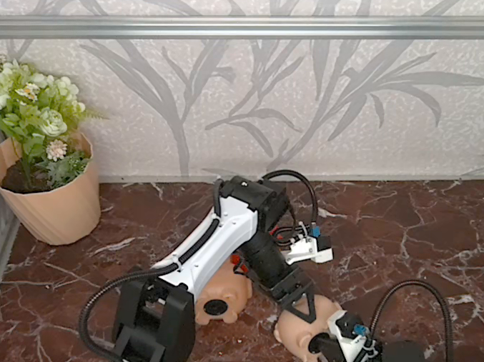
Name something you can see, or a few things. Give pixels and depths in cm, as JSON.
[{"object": "terracotta pot with flowers", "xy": [47, 175], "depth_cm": 100.1}]
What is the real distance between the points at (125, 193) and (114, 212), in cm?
5.9
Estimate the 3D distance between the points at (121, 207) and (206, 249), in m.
0.550
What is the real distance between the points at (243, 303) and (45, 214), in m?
0.413
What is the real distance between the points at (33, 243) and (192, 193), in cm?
35.9
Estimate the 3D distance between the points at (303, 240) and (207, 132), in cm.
40.9
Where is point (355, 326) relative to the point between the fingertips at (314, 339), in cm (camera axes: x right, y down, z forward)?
4.4, -4.6, -12.6
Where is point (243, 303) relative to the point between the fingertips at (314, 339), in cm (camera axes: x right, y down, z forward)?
-12.3, -5.2, 6.7
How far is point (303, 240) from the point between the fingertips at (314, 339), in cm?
16.9
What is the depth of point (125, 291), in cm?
65.2
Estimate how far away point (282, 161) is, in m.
1.231
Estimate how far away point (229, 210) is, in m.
0.748
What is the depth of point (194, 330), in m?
0.670
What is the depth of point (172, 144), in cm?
120.2
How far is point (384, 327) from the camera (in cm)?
99.2
